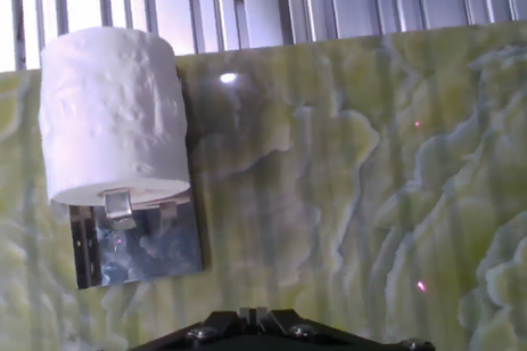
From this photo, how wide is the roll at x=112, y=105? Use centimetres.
The roll at x=112, y=105 is roughly 9.8 cm across.
